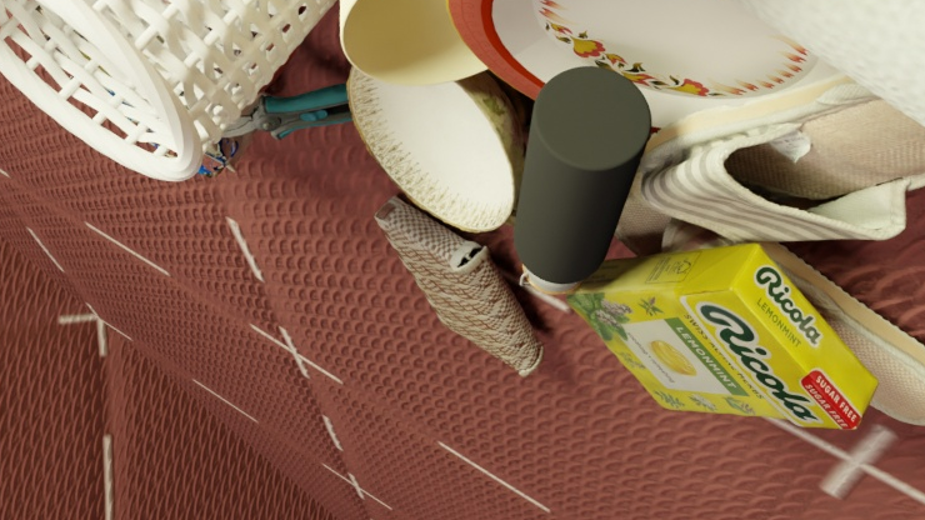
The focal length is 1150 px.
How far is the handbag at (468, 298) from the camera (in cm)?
103.8
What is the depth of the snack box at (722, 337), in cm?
72.2
